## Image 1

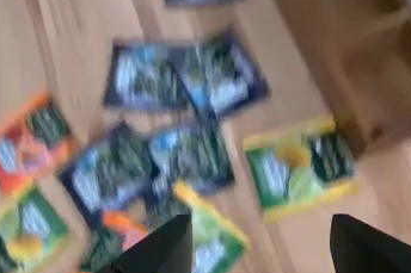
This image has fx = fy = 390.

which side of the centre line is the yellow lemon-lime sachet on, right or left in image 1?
right
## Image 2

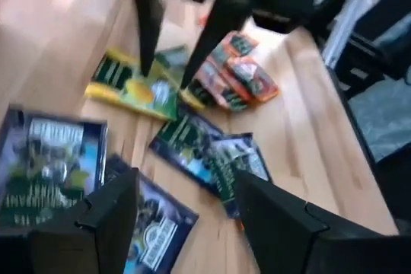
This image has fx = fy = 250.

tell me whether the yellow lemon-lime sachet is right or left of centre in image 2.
left
